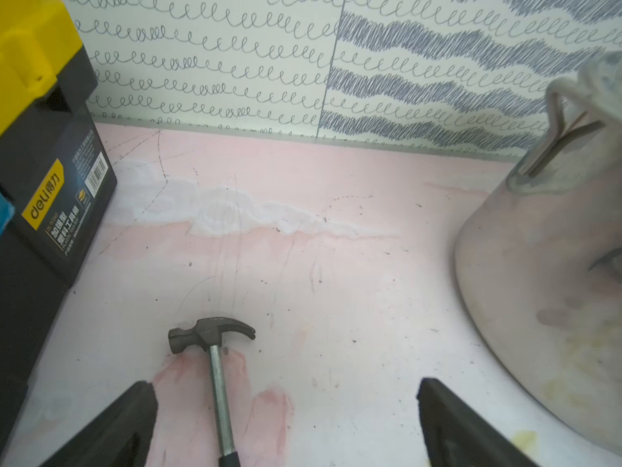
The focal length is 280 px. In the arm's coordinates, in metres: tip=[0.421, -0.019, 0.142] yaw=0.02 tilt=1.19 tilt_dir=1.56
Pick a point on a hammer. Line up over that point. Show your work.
Hammer: at (215, 383)
Spot straight below the gripper: (272, 445)
Offset right in the picture: about -0.042 m
Offset up in the picture: about 0.032 m
Picture right, in the arm's axes = (cos(yaw), sin(yaw)) = (cos(0.02), sin(0.02)) = (1.000, 0.020)
Picture up, in the arm's axes = (-sin(yaw), cos(yaw)) = (-0.020, 1.000)
Move = offset right * picture right + offset up * picture up = -0.042 * (1.000, 0.020) + 0.032 * (-0.020, 1.000) = (-0.043, 0.031) m
New position = tip + move = (0.421, -0.019) + (-0.043, 0.031) = (0.378, 0.012) m
Length of the move = sqrt((-0.043)^2 + 0.031^2) = 0.053 m
Lined up before moving (within 0.02 m)? 0.053 >= 0.02, so no
